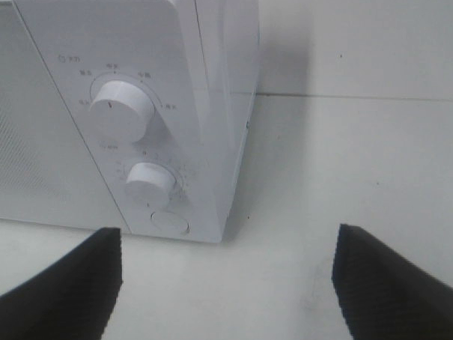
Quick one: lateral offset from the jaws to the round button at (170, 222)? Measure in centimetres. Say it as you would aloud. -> Left five centimetres
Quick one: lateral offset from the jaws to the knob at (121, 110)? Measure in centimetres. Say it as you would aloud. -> Left six centimetres
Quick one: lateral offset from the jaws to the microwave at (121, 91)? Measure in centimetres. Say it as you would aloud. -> Left six centimetres
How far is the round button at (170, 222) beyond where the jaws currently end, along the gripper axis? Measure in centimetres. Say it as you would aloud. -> Twenty-one centimetres
